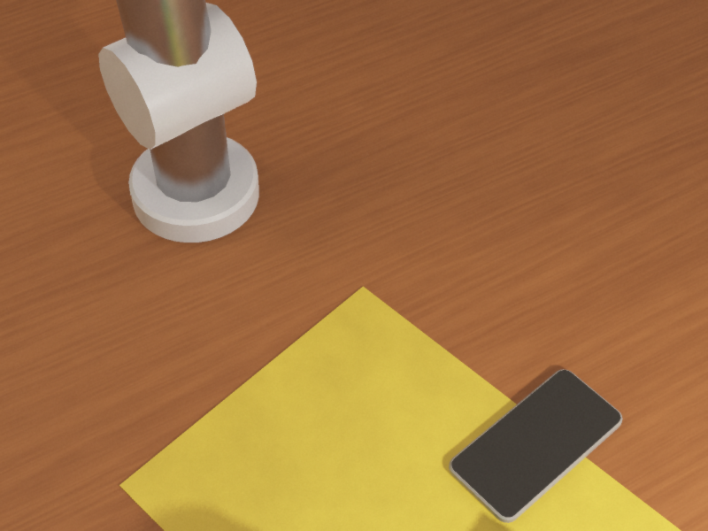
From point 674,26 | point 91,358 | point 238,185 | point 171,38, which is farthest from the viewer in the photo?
point 674,26

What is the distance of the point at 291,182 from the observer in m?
1.209

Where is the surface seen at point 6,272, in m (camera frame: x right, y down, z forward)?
(-0.354, 0.007, 1.128)

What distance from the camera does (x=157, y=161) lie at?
1.112 meters

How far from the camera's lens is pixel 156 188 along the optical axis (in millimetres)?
1154

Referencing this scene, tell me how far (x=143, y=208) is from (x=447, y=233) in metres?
0.316

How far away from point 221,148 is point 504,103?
14.24 inches

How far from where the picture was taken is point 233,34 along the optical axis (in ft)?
3.388

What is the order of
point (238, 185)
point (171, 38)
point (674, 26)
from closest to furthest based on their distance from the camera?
1. point (171, 38)
2. point (238, 185)
3. point (674, 26)

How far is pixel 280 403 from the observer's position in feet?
3.385

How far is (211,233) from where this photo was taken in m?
1.144

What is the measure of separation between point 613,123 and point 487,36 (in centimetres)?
20.2

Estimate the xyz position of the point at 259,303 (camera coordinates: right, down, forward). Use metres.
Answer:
(-0.094, 0.038, 1.106)

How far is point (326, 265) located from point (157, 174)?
19.5cm

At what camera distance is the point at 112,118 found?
127.0cm

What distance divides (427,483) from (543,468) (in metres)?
0.104

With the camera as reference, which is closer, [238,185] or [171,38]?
[171,38]

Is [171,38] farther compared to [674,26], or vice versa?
[674,26]

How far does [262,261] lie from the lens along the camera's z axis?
114.0cm

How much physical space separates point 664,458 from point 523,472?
132 mm

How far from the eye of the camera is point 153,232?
1.156 metres

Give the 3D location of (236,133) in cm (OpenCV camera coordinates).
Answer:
(-13.3, -15.0, 125.6)

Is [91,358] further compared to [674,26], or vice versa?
[674,26]
